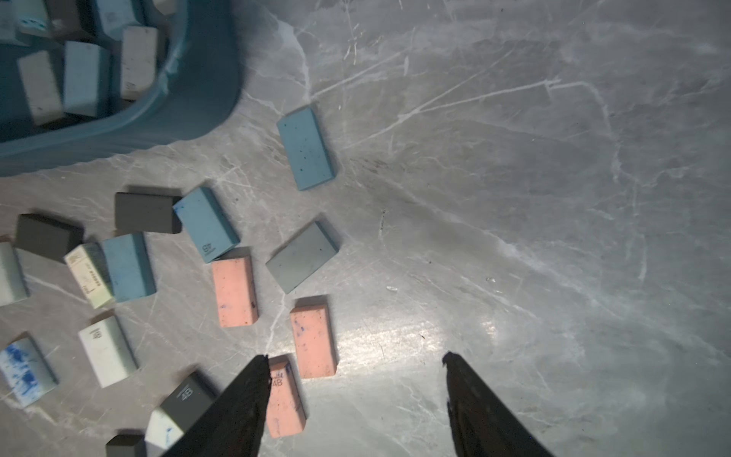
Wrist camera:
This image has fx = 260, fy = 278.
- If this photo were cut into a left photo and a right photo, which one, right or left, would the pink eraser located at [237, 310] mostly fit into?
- left
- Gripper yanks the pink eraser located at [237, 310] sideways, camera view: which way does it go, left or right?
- right
